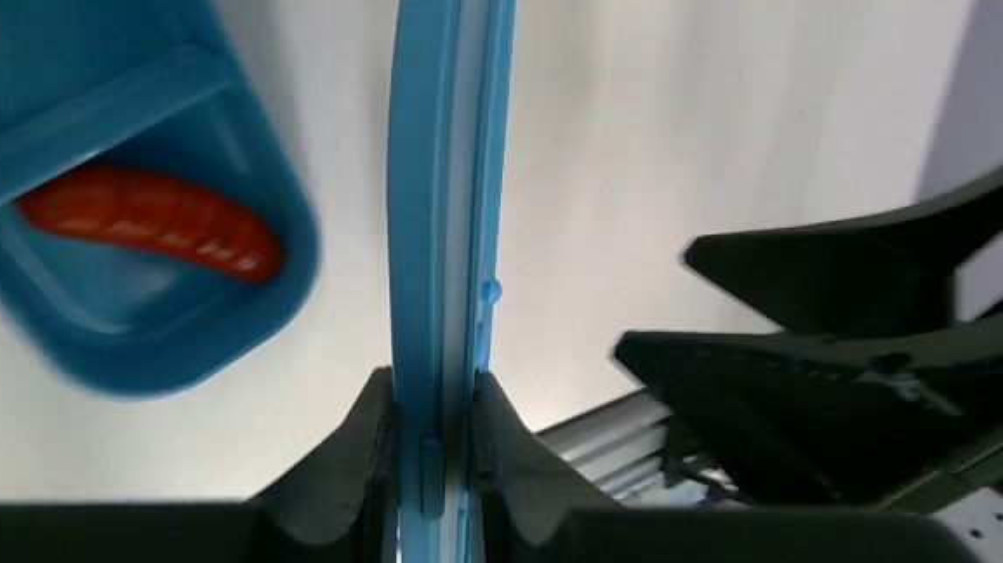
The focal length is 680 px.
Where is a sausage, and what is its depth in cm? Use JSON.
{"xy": [105, 204], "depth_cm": 22.0}
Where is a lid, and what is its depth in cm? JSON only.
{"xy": [452, 56], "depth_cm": 9.5}
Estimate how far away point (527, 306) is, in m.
0.394
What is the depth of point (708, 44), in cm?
40.1
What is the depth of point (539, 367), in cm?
42.0
